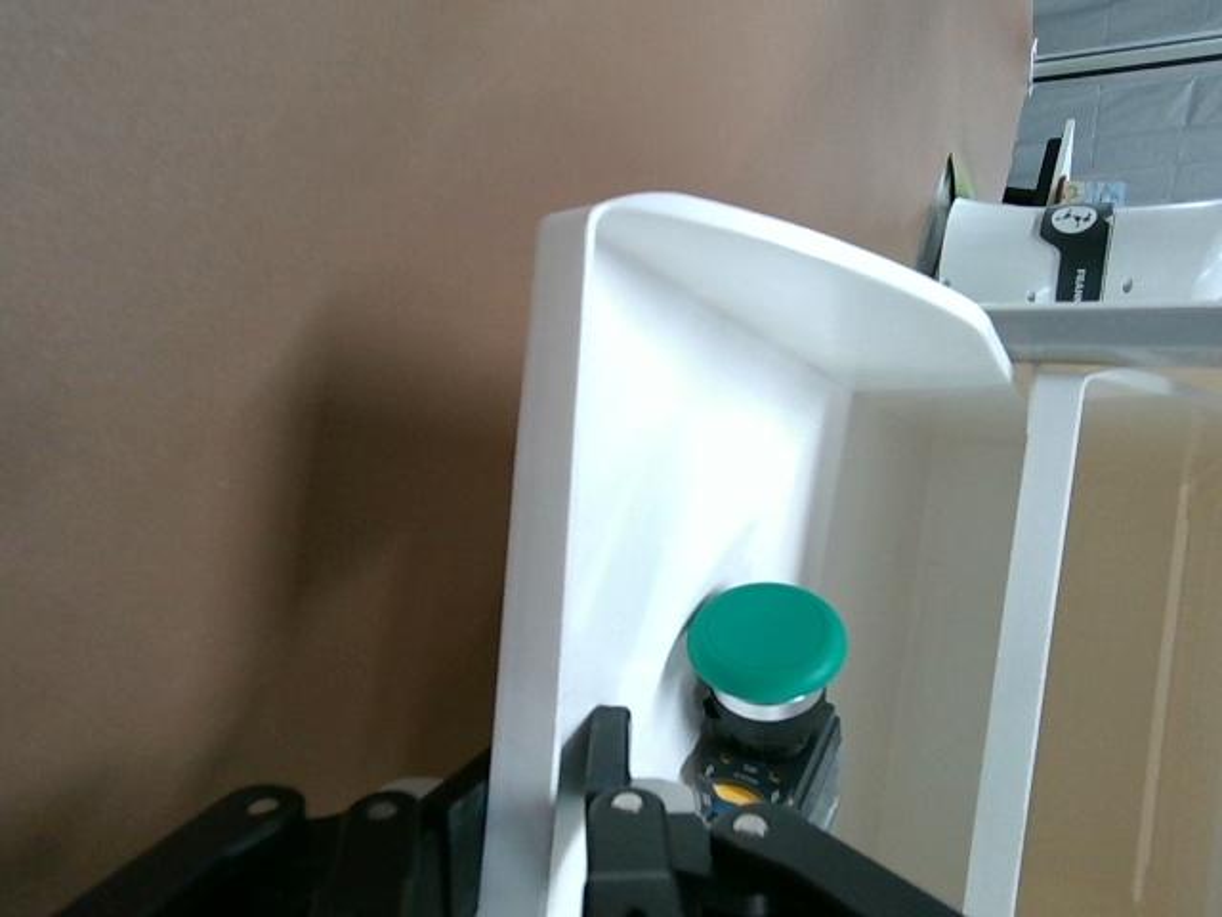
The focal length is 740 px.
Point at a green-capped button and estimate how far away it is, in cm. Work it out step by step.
Position in the image: (766, 640)
Edges: (688, 643), (846, 643)
Span in pixels = 846 - 688 = 158 px
Real span ~ 3.9 cm
Distance = focal length * real span / span in pixels = 740 * 3.9 / 158 = 18.3 cm
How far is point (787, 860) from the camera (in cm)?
10.0
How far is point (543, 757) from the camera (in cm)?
12.5
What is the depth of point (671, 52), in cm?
29.8
